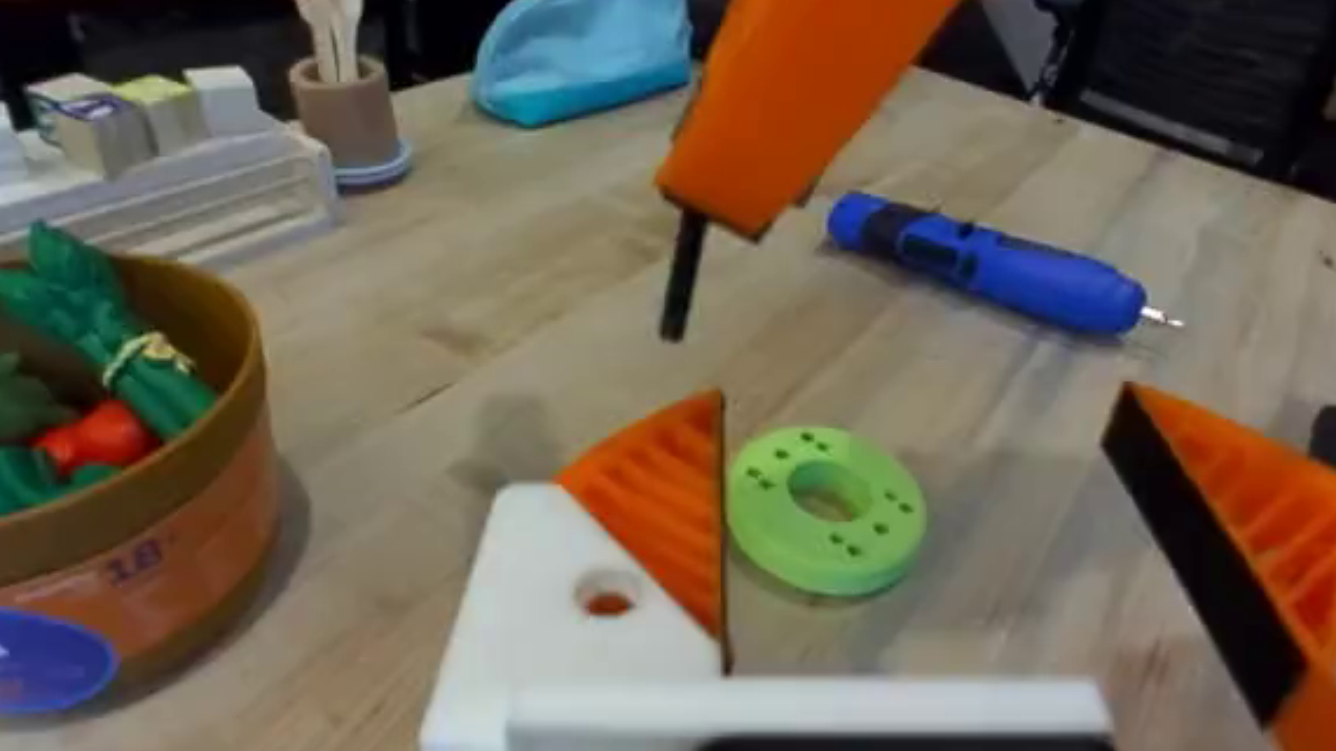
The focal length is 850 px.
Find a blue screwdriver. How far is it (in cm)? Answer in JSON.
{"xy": [1056, 286], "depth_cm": 52.3}
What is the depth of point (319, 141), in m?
0.548
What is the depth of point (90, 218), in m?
0.436
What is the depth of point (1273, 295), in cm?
62.2
